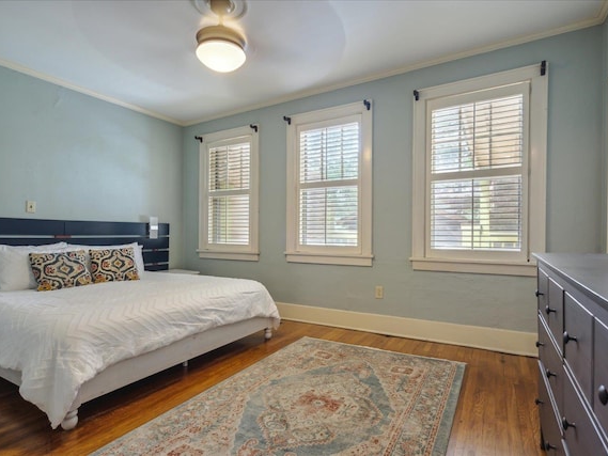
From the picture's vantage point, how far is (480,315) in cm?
303

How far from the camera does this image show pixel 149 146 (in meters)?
4.51

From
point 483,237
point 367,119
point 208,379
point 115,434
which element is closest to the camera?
point 115,434

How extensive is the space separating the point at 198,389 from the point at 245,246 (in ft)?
7.47

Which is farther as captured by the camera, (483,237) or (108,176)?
(108,176)

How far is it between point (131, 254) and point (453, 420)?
309 cm

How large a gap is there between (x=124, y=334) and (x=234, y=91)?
9.28ft

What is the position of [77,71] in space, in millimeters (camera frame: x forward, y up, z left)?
(3358, 1521, 2194)

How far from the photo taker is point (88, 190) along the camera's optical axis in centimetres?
384

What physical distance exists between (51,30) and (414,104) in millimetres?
3081

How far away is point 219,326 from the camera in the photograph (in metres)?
2.73

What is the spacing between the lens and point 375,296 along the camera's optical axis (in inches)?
138

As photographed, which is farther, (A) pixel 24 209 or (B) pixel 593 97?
(A) pixel 24 209

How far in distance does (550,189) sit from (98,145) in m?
4.49

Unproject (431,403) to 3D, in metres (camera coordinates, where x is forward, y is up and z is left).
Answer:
(2.06, -1.04, -0.75)

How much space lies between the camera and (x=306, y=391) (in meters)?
2.21

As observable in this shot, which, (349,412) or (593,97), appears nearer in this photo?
(349,412)

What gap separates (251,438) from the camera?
1721mm

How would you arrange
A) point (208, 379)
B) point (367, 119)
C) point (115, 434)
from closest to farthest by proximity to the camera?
1. point (115, 434)
2. point (208, 379)
3. point (367, 119)

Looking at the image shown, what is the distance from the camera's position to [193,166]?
16.0 feet

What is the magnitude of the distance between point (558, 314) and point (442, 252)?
2.05 m

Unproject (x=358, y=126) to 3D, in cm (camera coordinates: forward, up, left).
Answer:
(361, 105, -56)

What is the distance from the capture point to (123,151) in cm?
420
